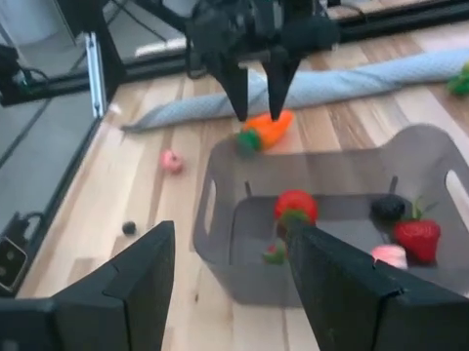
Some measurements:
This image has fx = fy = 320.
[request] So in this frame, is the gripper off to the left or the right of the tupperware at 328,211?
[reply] Left
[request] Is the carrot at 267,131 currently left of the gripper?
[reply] No
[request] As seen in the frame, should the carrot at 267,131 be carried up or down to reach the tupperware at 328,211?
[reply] Down
